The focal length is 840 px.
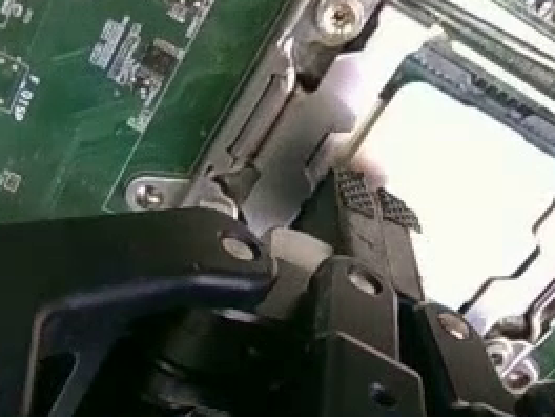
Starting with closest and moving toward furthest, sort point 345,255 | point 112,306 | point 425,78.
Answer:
point 112,306, point 345,255, point 425,78

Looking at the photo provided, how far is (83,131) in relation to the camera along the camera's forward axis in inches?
6.40

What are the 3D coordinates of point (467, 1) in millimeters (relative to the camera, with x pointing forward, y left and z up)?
(148, -33, 36)

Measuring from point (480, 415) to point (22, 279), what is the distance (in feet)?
0.18

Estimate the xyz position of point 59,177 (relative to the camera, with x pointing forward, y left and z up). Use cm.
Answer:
(16.8, 4.3, 0.6)

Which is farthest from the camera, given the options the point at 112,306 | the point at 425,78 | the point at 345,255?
the point at 425,78

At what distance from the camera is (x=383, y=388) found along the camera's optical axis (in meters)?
0.09

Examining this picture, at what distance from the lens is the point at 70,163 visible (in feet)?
0.54

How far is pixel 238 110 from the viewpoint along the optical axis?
0.15 meters

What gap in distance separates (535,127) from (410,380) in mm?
76

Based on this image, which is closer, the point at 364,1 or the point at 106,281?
the point at 106,281

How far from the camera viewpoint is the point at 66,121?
162 mm

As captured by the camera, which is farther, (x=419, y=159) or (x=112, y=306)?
(x=419, y=159)

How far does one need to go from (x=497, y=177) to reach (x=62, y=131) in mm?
83

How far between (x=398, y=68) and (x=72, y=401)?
0.09 metres

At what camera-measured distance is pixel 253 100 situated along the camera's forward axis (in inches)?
6.06

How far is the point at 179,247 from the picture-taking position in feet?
0.34

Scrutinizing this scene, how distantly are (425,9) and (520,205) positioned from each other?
0.04 meters

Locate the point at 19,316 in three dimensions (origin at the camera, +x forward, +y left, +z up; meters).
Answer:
(0.080, 0.025, -0.010)

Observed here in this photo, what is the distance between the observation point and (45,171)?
16.7 cm

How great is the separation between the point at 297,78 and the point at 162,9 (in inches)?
1.05

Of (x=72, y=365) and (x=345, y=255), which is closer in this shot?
(x=72, y=365)

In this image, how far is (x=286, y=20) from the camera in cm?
14.7
